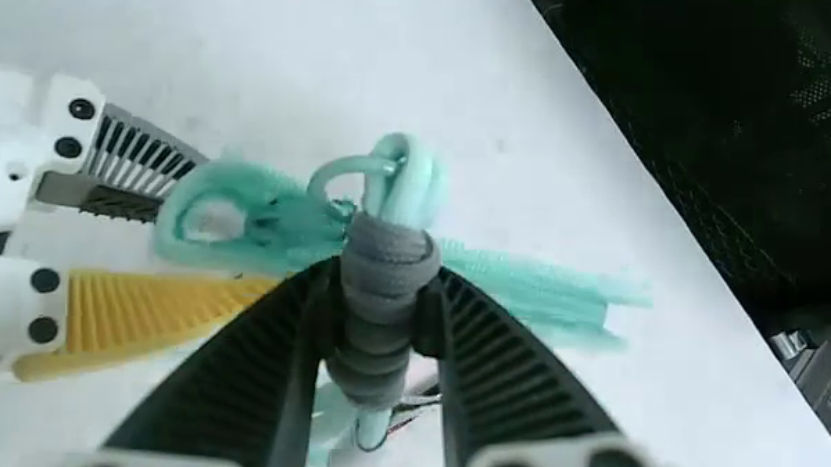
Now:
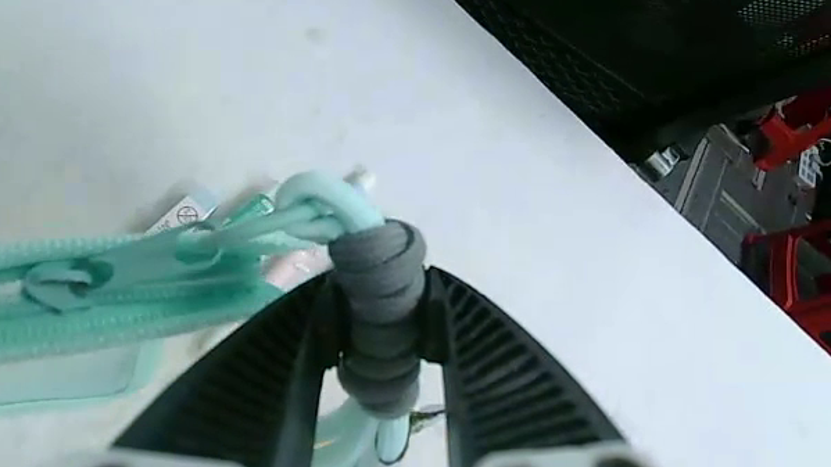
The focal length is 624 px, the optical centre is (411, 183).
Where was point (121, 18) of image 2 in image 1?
[380, 105]
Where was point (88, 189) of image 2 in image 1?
hidden
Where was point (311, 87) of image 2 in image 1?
[507, 201]
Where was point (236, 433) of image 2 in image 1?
on the gripper
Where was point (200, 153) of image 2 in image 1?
hidden
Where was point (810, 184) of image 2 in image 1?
out of view
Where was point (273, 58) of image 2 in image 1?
[484, 168]
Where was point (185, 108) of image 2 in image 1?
hidden
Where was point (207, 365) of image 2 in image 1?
on the gripper
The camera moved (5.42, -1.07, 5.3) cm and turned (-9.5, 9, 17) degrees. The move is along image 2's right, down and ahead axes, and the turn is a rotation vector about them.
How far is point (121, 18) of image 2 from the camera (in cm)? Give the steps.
Same point in image 1: (380, 105)
Lens distortion: small
Corrected for the turn = (380, 105) rotated by (9.5, -9, -17) degrees = (240, 23)
Shift in x = 240 - 121 = 119 px
Pixels from centre = 240 - 411 = -171 px
Depth = (focal length * move right - pixels from centre * move ahead) / shift = (624 * 5.42 - (-171) * 5.3) / 119 = (3382.08 - (-906.3)) / 119 = 4288.38 / 119 = 36.0 cm
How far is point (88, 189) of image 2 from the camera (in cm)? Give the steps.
Same point in image 1: hidden, so can't triangulate
Estimated depth ~ 32.2 cm
